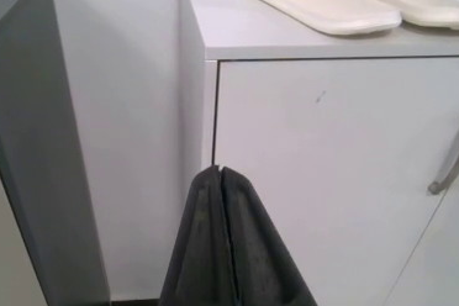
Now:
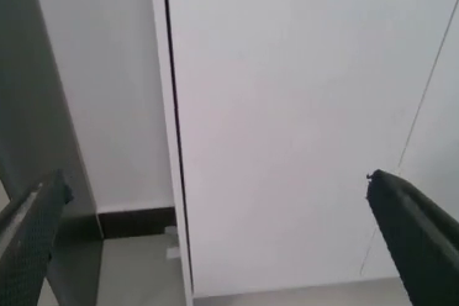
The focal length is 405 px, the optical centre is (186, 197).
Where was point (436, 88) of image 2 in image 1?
[405, 298]
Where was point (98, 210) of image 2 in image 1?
[111, 298]
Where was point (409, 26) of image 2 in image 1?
[389, 276]
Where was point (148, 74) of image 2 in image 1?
[173, 211]
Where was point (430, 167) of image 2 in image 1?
out of view
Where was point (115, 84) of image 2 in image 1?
[143, 216]
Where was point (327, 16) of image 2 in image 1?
[332, 270]
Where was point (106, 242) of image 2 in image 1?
out of view
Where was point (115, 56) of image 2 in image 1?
[147, 198]
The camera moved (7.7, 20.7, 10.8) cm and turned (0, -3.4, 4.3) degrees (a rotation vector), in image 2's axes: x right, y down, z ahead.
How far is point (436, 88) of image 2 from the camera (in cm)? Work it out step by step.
Match in image 1: (405, 298)
Lens distortion: small
Without the rotation = (405, 298) rotated by (0, 3.4, -4.3) degrees = (444, 283)
Parallax in y = 283 − 88 = 195 px
Pixels from centre = 283 − 197 = 86 px
Depth = (focal length × move down − pixels from centre × move ahead) ÷ parallax = (405 × 20.7 − 86 × 10.8) ÷ 195 = (8383.5 − 928.8) ÷ 195 = 7454.7 ÷ 195 = 38.2 cm
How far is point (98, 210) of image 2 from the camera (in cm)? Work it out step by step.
Match in image 1: (111, 298)
Lens distortion: small
Without the rotation = (111, 298) rotated by (0, 3.4, -4.3) degrees = (143, 302)
Parallax in y = 302 − 210 = 92 px
Pixels from centre = 302 − 197 = 105 px
Depth = (focal length × move down − pixels from centre × move ahead) ÷ parallax = (405 × 20.7 − 105 × 10.8) ÷ 92 = (8383.5 − 1134) ÷ 92 = 7249.5 ÷ 92 = 78.8 cm
